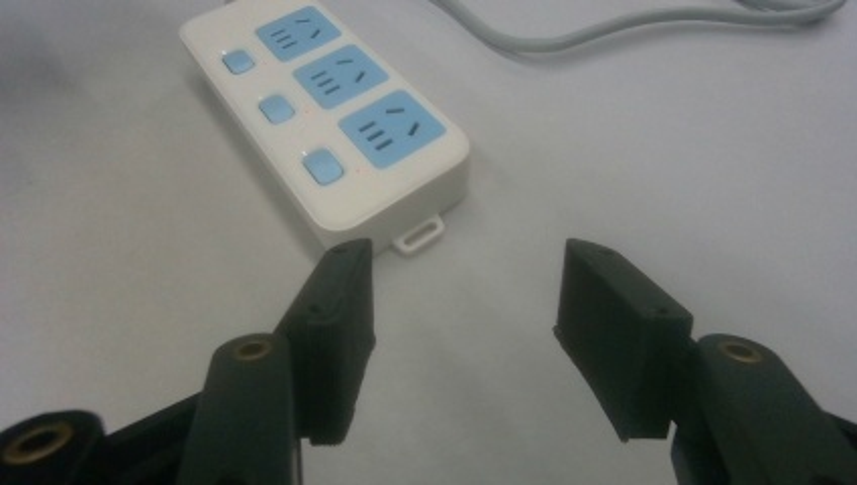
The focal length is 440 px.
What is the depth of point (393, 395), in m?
0.157
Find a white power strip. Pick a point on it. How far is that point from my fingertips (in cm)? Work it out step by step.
Where the fingertips would meet: pixel (462, 268), depth ≈ 11.2 cm
White power strip: pixel (364, 152), depth ≈ 17.6 cm
Ahead = object depth - fingertip depth = 17.6 - 11.2 = 6.4 cm
Right of the fingertips ≈ -3.4 cm
Down from the fingertips ≈ -4.2 cm
Distance = sqrt(ahead^2 + right^2 + down^2) = sqrt(6.4^2 + (-3.4)^2 + (-4.2)^2) = 8.4 cm
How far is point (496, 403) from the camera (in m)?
0.155
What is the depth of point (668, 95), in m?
0.227
